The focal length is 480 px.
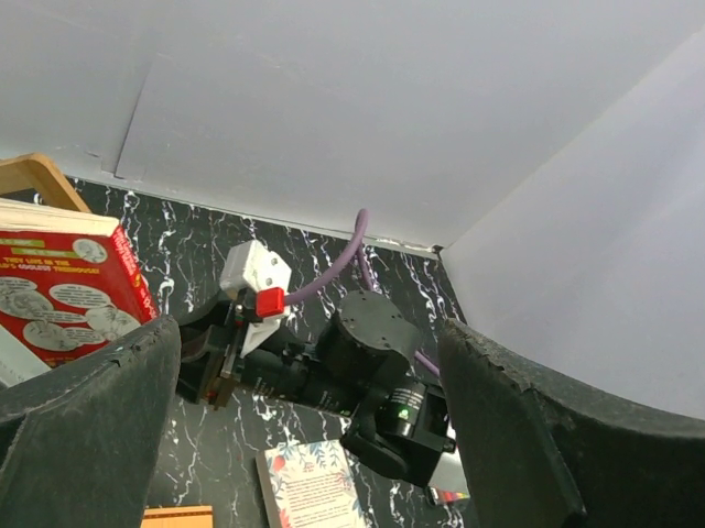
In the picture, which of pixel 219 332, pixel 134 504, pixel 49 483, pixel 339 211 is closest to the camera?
pixel 49 483

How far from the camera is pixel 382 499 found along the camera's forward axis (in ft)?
2.27

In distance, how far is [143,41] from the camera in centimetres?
62.2

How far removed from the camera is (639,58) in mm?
869

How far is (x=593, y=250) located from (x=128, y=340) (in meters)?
0.95

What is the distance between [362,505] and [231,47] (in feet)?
2.21

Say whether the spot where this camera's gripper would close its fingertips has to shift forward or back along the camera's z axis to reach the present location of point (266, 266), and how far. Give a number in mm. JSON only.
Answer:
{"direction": "forward", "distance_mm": 188}

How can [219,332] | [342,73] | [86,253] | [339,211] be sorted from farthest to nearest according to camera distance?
[339,211] → [342,73] → [219,332] → [86,253]

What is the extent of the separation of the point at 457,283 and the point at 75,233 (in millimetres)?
972

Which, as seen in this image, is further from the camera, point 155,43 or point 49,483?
point 155,43

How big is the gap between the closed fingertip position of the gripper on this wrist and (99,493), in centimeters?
7.4

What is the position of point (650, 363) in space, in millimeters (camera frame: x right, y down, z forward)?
(485, 163, 810)

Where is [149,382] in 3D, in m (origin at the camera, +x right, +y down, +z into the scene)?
(-0.053, 0.031, 0.119)

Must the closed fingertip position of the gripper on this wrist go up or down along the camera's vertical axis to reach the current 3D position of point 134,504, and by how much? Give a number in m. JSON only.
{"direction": "down", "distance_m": 0.039}

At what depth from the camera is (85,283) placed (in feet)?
1.10

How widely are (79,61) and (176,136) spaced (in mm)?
173

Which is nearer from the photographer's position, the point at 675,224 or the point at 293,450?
the point at 293,450

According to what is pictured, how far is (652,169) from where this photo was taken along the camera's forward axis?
863 millimetres

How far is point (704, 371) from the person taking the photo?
751 millimetres

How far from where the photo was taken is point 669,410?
0.78m

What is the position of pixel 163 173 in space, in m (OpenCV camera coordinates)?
(-0.325, -0.156, 0.793)

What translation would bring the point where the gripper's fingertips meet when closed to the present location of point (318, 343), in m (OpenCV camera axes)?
(-0.013, 0.045, 0.231)

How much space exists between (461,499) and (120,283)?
66.0 centimetres

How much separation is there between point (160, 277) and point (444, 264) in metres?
0.73

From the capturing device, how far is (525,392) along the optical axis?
91 millimetres

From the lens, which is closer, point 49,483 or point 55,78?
point 49,483

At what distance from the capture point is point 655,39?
2.763 feet
